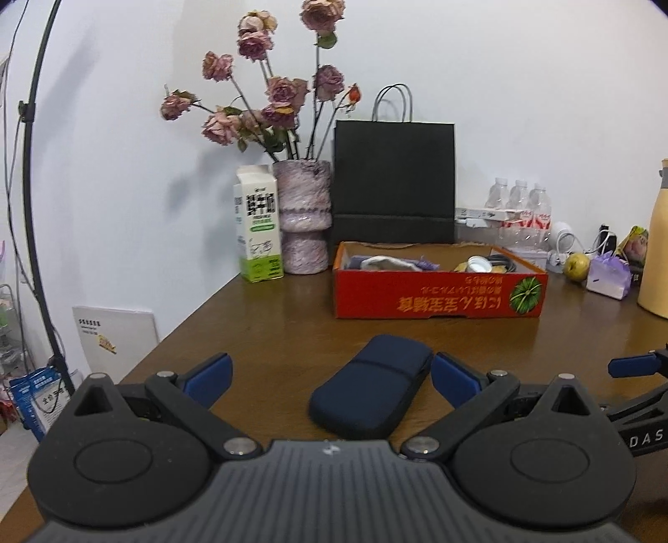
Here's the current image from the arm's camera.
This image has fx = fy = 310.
Does the spot at (x=466, y=108) lie farther from the camera than the spot at (x=249, y=17)? Write 1 for yes and 0 for no. 1
What distance separates the spot at (x=450, y=177) from the camera? Tell me briefly. The estimated depth of the spot at (x=450, y=177) from the camera is 22.9 in.
How far is the spot at (x=240, y=295) located from the spot at (x=110, y=258)? Tell me briefly. Going straight from the spot at (x=240, y=295) to the spot at (x=110, y=258) covers 23.9 in.
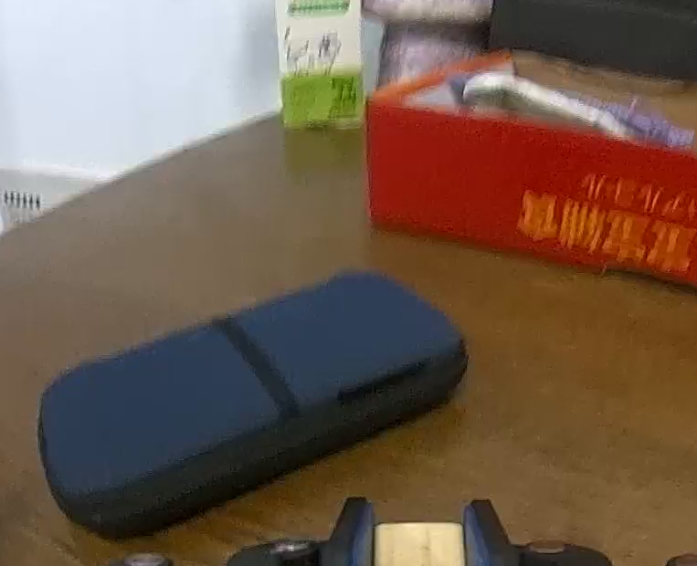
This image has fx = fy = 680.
Does the spot at (x=344, y=134) lie farther from the camera than the spot at (x=299, y=338)? Write 1 for yes and 0 for no. 1
What distance separates the spot at (x=352, y=317) from the camera? Tell me briefly. The estimated depth of the spot at (x=352, y=317) from the camera is 9.1 in.
How far is the spot at (x=353, y=485) located from the spot at (x=344, y=134)? Tell me briefly. Going straight from the spot at (x=353, y=485) to the spot at (x=344, y=134) covers 16.0 in.
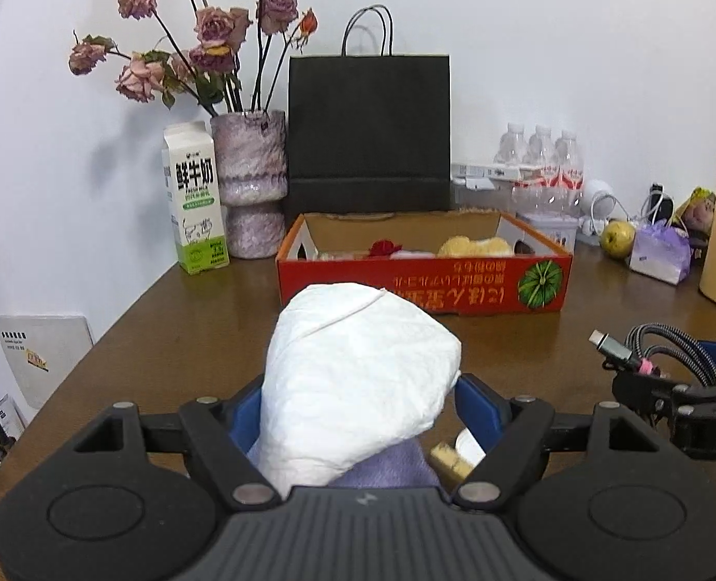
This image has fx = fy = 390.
Does the spot at (x=49, y=285) lie farther from the camera than the spot at (x=330, y=433)? Write 1 for yes and 0 for no. 1
What distance separates the spot at (x=662, y=166) from the camera? Tell me briefly. The estimated depth of the spot at (x=662, y=166) from the camera is 26.8 in.
How far is the spot at (x=152, y=482) located from the spot at (x=49, y=285)? Tell me briefly. Going straight from the spot at (x=152, y=482) to the spot at (x=49, y=285) covers 39.5 in.
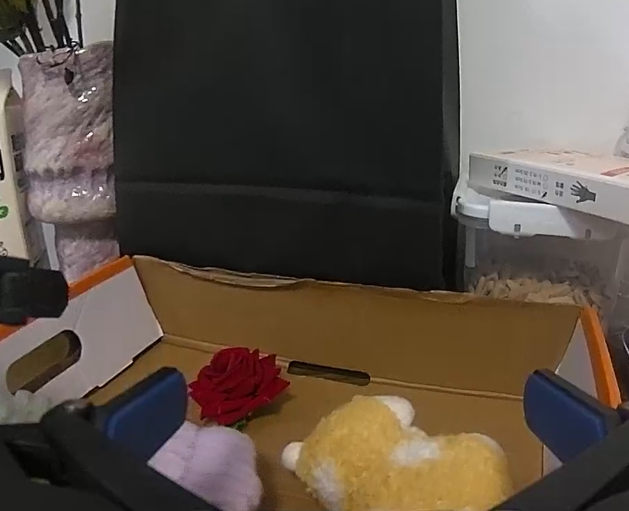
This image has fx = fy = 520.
What distance separates the spot at (x=81, y=141) from the camera? Tell me briefly. The estimated depth of the spot at (x=81, y=141) from the camera is 15.1 in.
How far is the spot at (x=341, y=122) located from the spot at (x=512, y=402)? Tell me briefly. Going straight from the spot at (x=341, y=122) to the spot at (x=512, y=402) covers 8.0 in.
